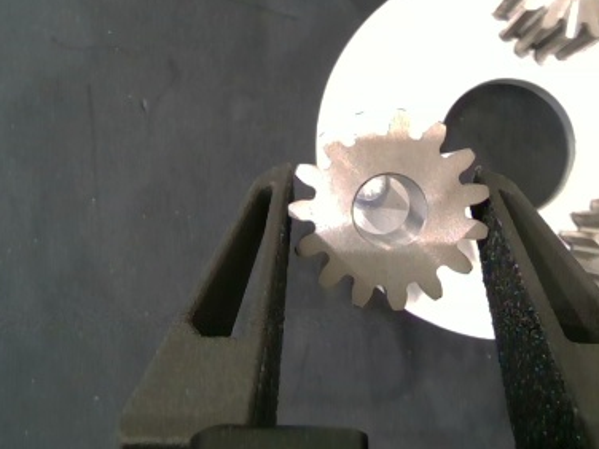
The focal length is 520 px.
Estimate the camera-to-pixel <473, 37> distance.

about 18.3 centimetres

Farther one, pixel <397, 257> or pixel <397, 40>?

pixel <397, 40>

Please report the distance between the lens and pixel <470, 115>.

about 19.2 centimetres

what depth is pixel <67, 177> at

about 20.3 centimetres

